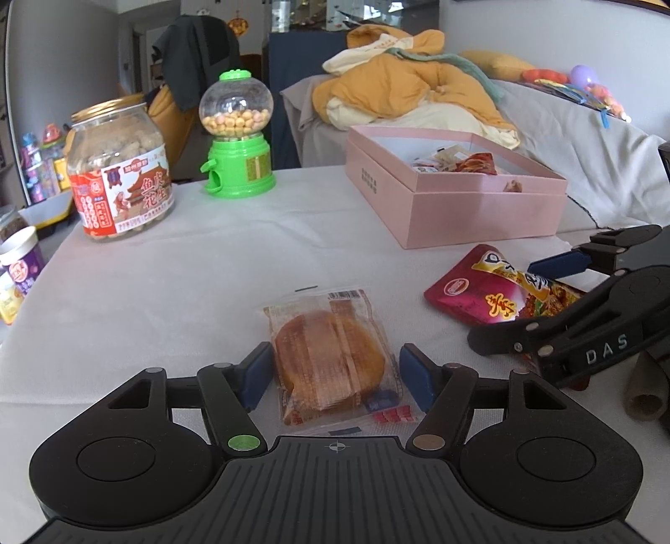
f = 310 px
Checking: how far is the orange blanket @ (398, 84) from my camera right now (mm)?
865 millimeters
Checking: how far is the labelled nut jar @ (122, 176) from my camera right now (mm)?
232 millimeters
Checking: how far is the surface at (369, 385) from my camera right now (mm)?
123 millimeters
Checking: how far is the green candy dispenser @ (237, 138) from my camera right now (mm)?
311 millimeters
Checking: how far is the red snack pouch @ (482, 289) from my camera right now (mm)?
175 millimeters
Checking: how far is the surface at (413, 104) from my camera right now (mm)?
858 millimeters
